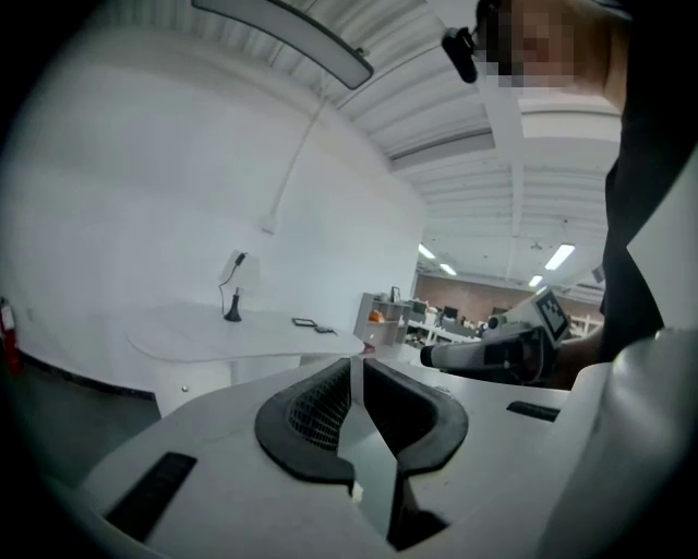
Q: Estimate the distance from the camera to the table seen at x=218, y=333. (in m) Answer in JSON.
A: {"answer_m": 0.57}
Q: Please report the distance between the lens and the spot at pixel x=358, y=300. (in m) Answer in JSON.
A: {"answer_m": 1.56}
Q: Is the spot at pixel x=209, y=192 more in the foreground than the spot at pixel x=494, y=222? Answer in JSON.
A: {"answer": true}
Q: How far into the scene is the spot at pixel x=396, y=261, counting from the camera? (in m) Answer in JSON.
A: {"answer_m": 1.86}
Q: how far apart the table seen at x=218, y=333 and the spot at pixel x=209, y=192
(in m) Answer in JSON.
A: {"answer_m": 0.76}
Q: Let me check the distance from the spot at pixel x=494, y=222 to the spot at pixel x=351, y=186. (in m) Answer in JSON.
A: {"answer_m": 2.33}
Q: Would the spot at pixel x=351, y=186 be more than 2 m from the camera in this shot? Answer in JSON.
A: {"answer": false}
Q: Camera distance of the spot at pixel x=353, y=180? (in m) Answer in JSON.
A: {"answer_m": 1.31}
